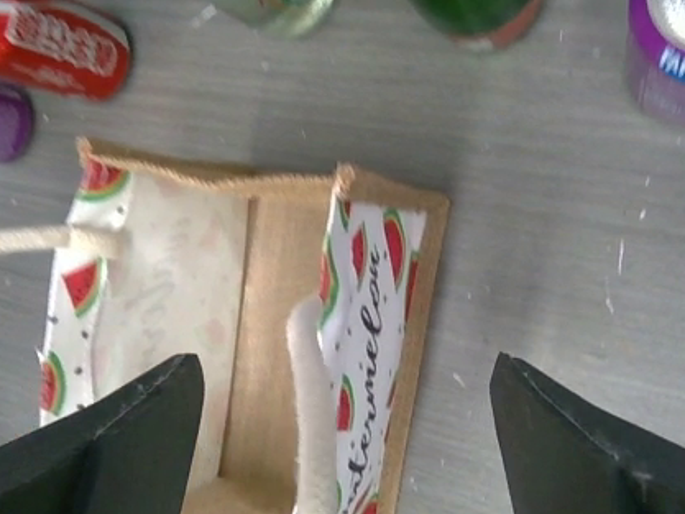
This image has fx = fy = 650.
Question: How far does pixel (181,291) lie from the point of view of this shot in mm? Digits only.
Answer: 370

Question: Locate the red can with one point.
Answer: (27,32)

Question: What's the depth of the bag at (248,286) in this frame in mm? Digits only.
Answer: 424

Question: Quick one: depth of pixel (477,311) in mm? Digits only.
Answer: 375

